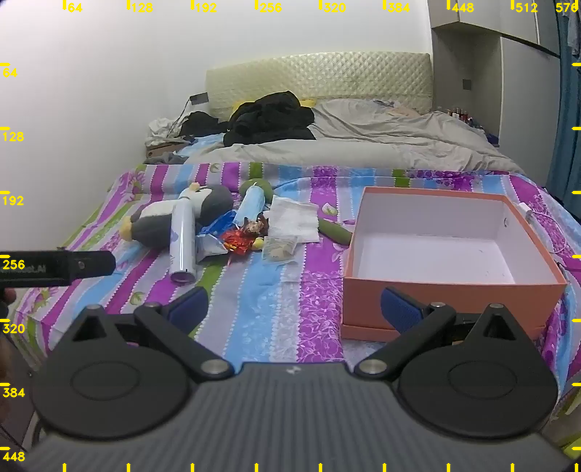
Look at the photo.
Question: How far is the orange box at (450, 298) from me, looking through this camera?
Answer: 28.9 centimetres.

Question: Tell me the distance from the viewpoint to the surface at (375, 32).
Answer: 163.7 centimetres.

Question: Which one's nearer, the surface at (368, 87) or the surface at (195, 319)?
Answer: The surface at (195, 319).

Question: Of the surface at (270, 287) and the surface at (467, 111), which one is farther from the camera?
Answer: The surface at (467, 111).

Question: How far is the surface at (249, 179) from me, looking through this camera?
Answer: 89.8 centimetres.

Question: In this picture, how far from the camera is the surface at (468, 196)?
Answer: 49.2 centimetres.

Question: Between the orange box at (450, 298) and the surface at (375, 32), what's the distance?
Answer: 212.2 centimetres.

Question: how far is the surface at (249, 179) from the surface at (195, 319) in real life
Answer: 82.3 centimetres.

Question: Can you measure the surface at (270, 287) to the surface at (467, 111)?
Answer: 225.6 centimetres.

